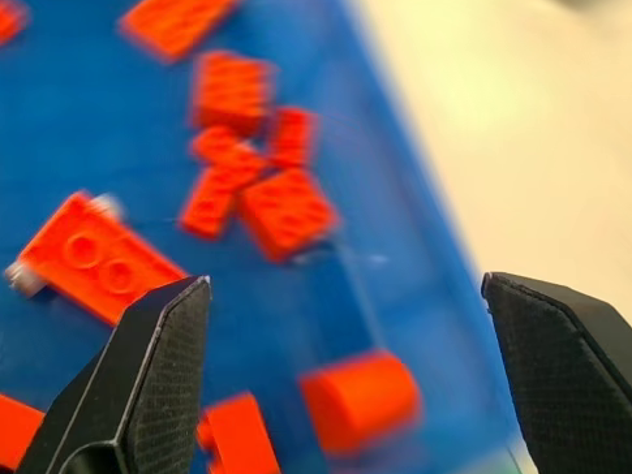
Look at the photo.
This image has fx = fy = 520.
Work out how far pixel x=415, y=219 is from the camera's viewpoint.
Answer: 19.9 cm
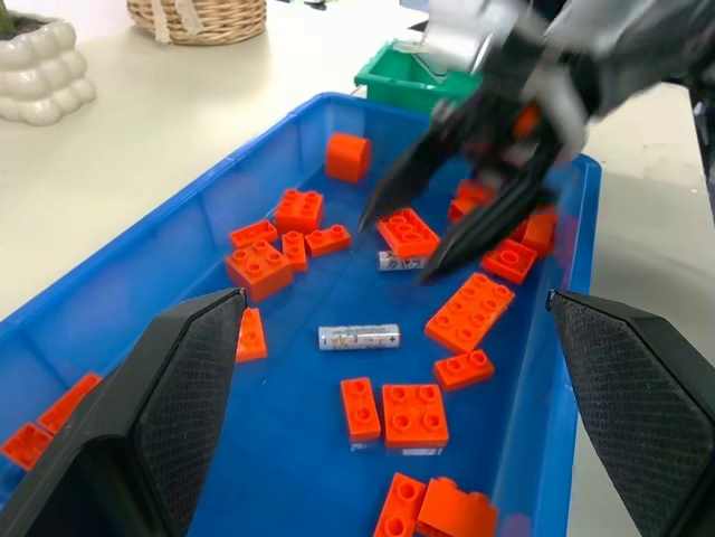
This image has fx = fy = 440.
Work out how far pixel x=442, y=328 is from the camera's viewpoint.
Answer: 25.4 cm
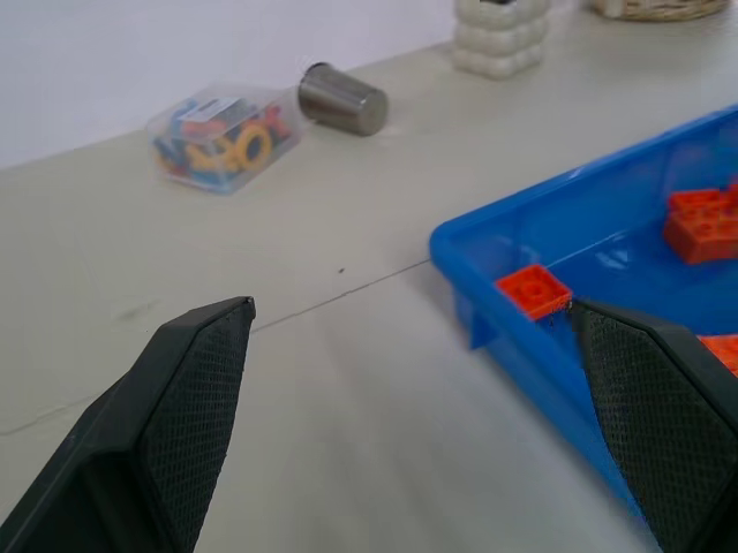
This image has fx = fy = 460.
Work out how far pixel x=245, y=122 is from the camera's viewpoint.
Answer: 41.7 cm
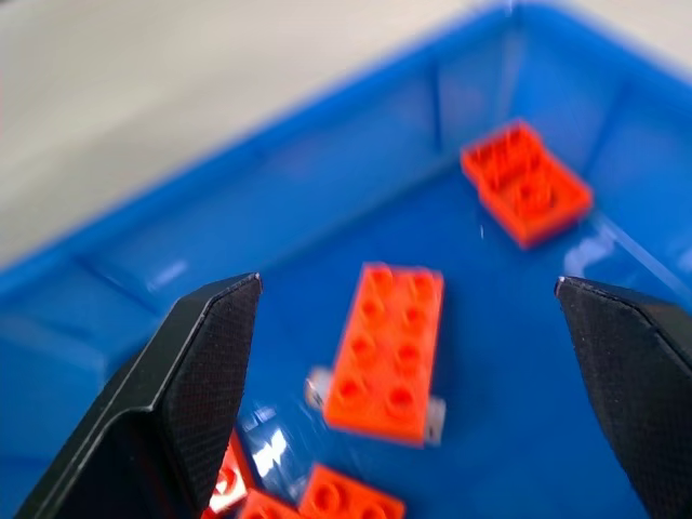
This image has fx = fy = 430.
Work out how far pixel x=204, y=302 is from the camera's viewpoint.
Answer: 7.6 cm
